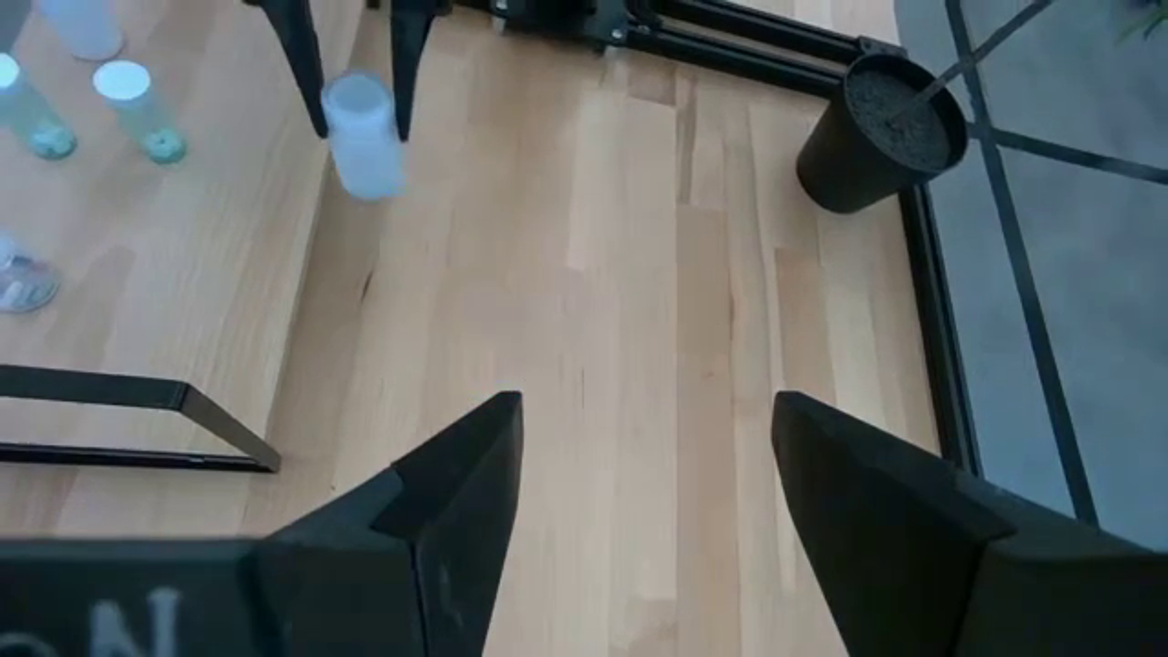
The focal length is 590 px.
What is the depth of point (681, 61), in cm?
58.5
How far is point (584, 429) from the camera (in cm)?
42.7
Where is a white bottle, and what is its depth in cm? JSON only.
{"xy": [358, 99], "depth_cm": 26.2}
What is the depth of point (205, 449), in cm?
31.9
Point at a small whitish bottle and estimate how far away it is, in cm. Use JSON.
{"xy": [30, 281], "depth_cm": 31.2}
